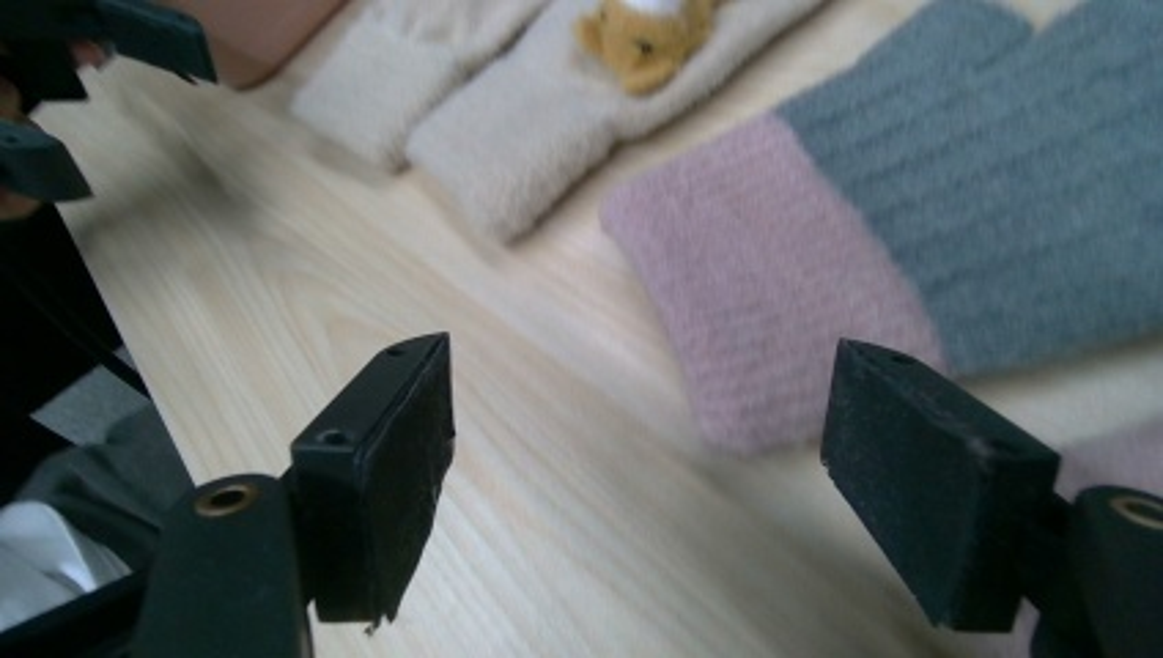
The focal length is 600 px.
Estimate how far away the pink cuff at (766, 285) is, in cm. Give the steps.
Physical size ≈ 5.0 cm
Opposite edges: (667, 335), (871, 233)
Apparent size = √((871 - 667)² + (335 - 233)²) = 228 px
Depth = focal length · physical size / apparent size = 600 · 5.0 / 228 = 13.2 cm
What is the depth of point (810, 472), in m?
0.126
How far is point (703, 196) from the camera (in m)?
0.149
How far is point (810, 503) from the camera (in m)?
0.124
